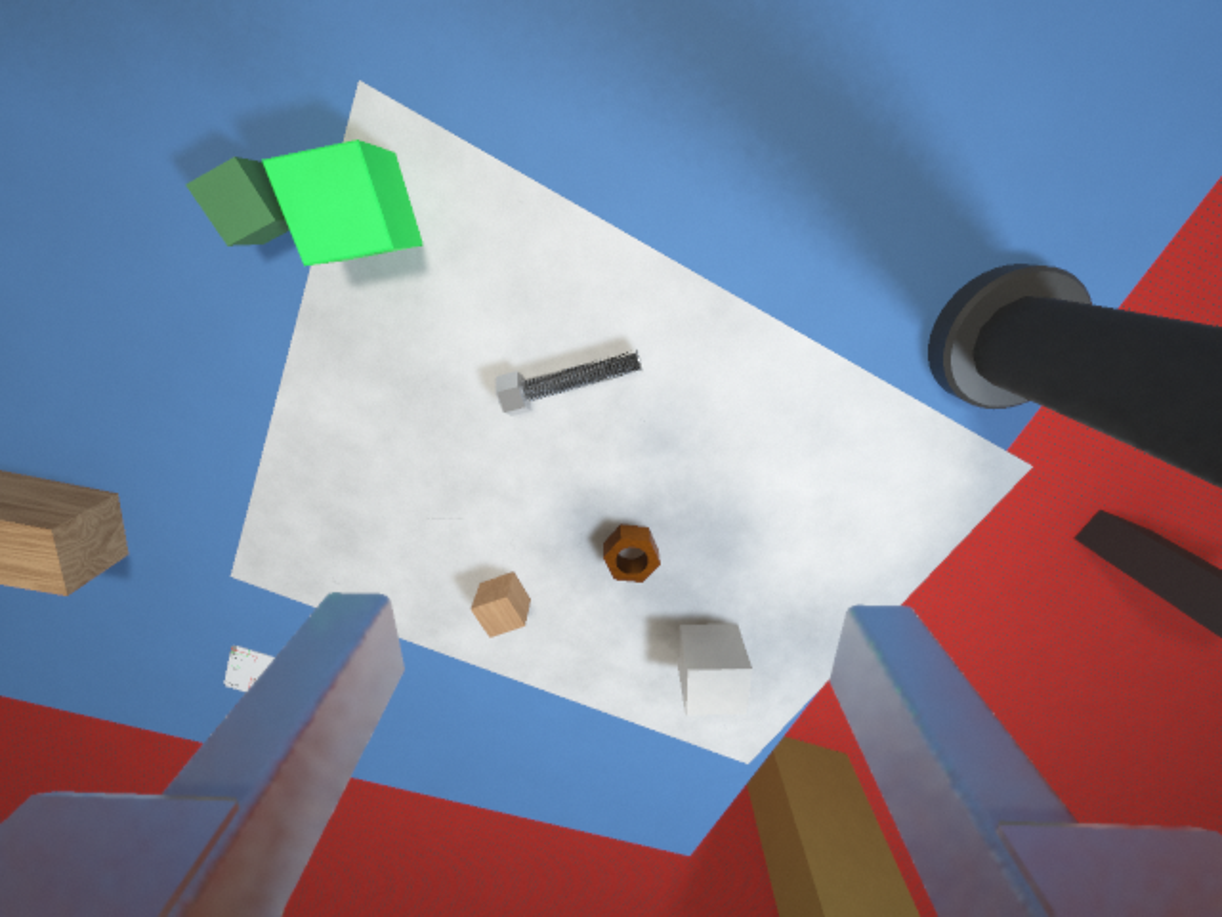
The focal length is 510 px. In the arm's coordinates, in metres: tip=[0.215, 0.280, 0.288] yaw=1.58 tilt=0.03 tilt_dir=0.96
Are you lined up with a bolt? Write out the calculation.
Bolt: at (545, 384)
Spot straight below the gripper: (611, 330)
Gap right in the picture ~ -0.042 m
Gap up in the picture ~ -0.033 m
Picture right, in the arm's axes = (cos(yaw), sin(yaw)) = (cos(1.58), sin(1.58)) = (-0.009, 1.000)
Picture up, in the arm's axes = (-sin(yaw), cos(yaw)) = (-1.000, -0.009)
Move = gap right * picture right + gap up * picture up = -0.042 * (-0.009, 1.000) + (-0.033) * (-1.000, -0.009) = (0.033, -0.042) m
Target = tip + move = (0.215, 0.280) + (0.033, -0.042) = (0.248, 0.238) m
Distance to move = sqrt(0.033**2 + (-0.042)**2) = 0.053 m
Lined up (within 0.02 m)? 0.053 >= 0.02, so no
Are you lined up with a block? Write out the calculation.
Block: at (344, 201)
Spot straight below the gripper: (611, 330)
Gap right in the picture ~ -0.136 m
Gap up in the picture ~ 0.071 m
Picture right, in the arm's axes = (cos(yaw), sin(yaw)) = (cos(1.58), sin(1.58)) = (-0.009, 1.000)
Picture up, in the arm's axes = (-sin(yaw), cos(yaw)) = (-1.000, -0.009)
Move = gap right * picture right + gap up * picture up = -0.136 * (-0.009, 1.000) + 0.071 * (-1.000, -0.009) = (-0.070, -0.137) m
Target = tip + move = (0.215, 0.280) + (-0.070, -0.137) = (0.145, 0.143) m
Distance to move = sqrt((-0.070)**2 + (-0.137)**2) = 0.154 m
Lined up (within 0.02 m)? 0.154 >= 0.02, so no
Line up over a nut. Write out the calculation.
Nut: at (631, 564)
Spot straight below the gripper: (611, 330)
Gap right in the picture ~ 0.018 m
Gap up in the picture ~ -0.181 m
Picture right, in the arm's axes = (cos(yaw), sin(yaw)) = (cos(1.58), sin(1.58)) = (-0.009, 1.000)
Picture up, in the arm's axes = (-sin(yaw), cos(yaw)) = (-1.000, -0.009)
Move = gap right * picture right + gap up * picture up = 0.018 * (-0.009, 1.000) + (-0.181) * (-1.000, -0.009) = (0.181, 0.020) m
Target = tip + move = (0.215, 0.280) + (0.181, 0.020) = (0.396, 0.300) m
Distance to move = sqrt(0.181**2 + 0.020**2) = 0.182 m
Lined up before the move (within 0.02 m)? 0.182 >= 0.02, so no
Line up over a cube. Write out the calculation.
Cube: at (239, 203)
Spot straight below the gripper: (611, 330)
Gap right in the picture ~ -0.201 m
Gap up in the picture ~ 0.071 m
Picture right, in the arm's axes = (cos(yaw), sin(yaw)) = (cos(1.58), sin(1.58)) = (-0.009, 1.000)
Picture up, in the arm's axes = (-sin(yaw), cos(yaw)) = (-1.000, -0.009)
Move = gap right * picture right + gap up * picture up = -0.201 * (-0.009, 1.000) + 0.071 * (-1.000, -0.009) = (-0.069, -0.202) m
Target = tip + move = (0.215, 0.280) + (-0.069, -0.202) = (0.146, 0.078) m
Distance to move = sqrt((-0.069)**2 + (-0.202)**2) = 0.213 m
Lined up before the move (within 0.02 m)? 0.213 >= 0.02, so no
